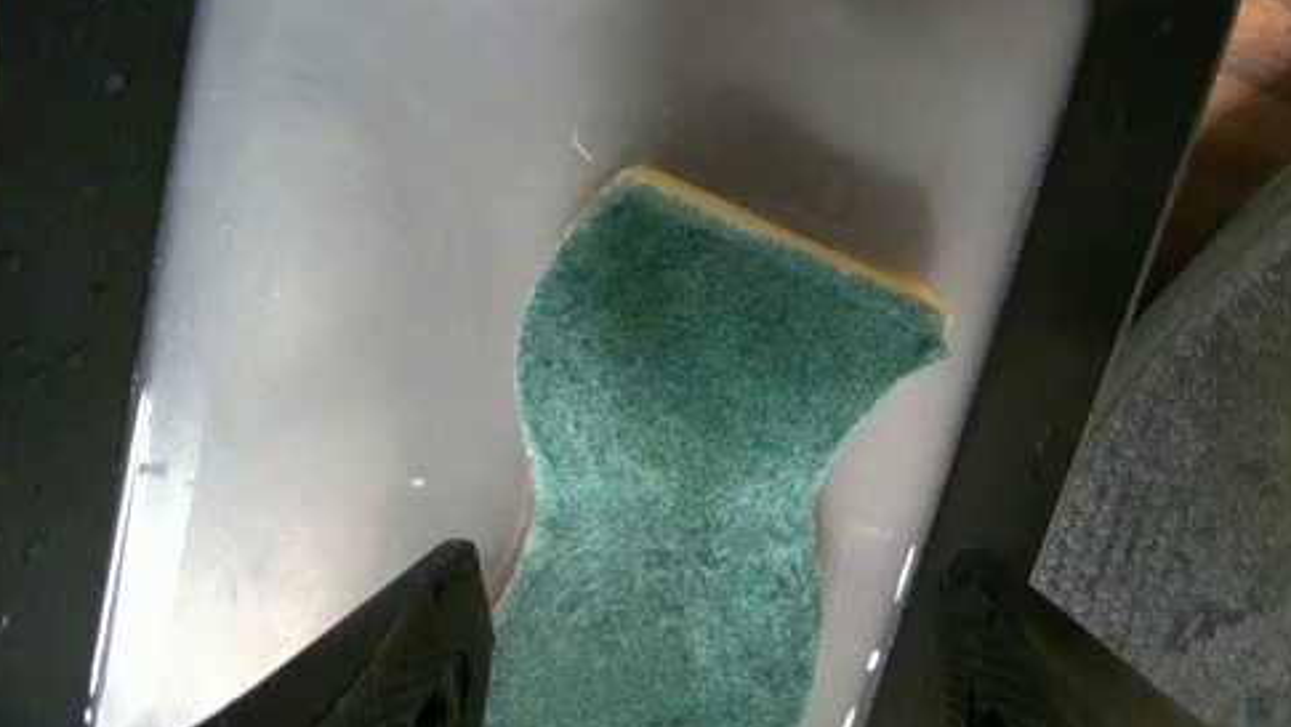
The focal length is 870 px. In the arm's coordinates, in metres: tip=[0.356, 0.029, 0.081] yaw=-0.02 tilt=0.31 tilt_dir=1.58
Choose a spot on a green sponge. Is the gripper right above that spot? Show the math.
Green sponge: at (714, 347)
Where the gripper would land: (709, 424)
Gap right in the picture ≈ 0.001 m
Gap up in the picture ≈ 0.014 m
Picture right, in the arm's axes = (cos(yaw), sin(yaw)) = (cos(-0.02), sin(-0.02)) = (1.000, -0.020)
Picture up, in the arm's axes = (-sin(yaw), cos(yaw)) = (0.020, 1.000)
Move = gap right * picture right + gap up * picture up = 0.001 * (1.000, -0.020) + 0.014 * (0.020, 1.000) = (0.001, 0.014) m
New position = tip + move = (0.356, 0.029) + (0.001, 0.014) = (0.357, 0.043) m
Length of the move = sqrt(0.001^2 + 0.014^2) = 0.014 m
Lined up (within 0.02 m)? 0.014 < 0.02, so yes
